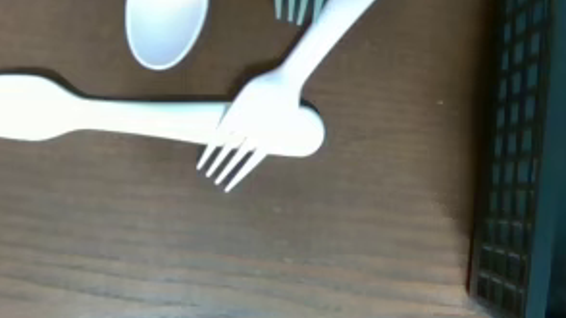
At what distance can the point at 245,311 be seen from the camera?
0.277m

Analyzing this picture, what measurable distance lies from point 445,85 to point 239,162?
10.1cm

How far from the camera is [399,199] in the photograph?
0.940 ft

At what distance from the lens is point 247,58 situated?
0.927 feet

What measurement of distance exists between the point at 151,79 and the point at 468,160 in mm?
148

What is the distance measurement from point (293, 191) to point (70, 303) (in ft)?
0.358

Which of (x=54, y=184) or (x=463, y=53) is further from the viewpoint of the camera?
(x=463, y=53)

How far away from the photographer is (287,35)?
0.285 m

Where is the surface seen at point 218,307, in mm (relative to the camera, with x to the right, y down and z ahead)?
(-29, 67, 276)

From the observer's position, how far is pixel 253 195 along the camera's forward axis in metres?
0.280

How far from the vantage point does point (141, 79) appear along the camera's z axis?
0.911ft

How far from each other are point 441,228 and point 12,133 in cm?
19.2

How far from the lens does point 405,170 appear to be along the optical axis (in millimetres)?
288

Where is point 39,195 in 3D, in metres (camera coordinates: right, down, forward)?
(-0.104, 0.016, 0.271)

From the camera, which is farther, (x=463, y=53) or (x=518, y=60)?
(x=463, y=53)

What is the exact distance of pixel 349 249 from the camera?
0.283 meters

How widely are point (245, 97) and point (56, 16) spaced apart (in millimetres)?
87

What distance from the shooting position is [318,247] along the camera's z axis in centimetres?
28.2

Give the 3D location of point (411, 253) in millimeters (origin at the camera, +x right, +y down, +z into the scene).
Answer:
(60, 44, 286)

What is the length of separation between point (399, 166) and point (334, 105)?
41 millimetres
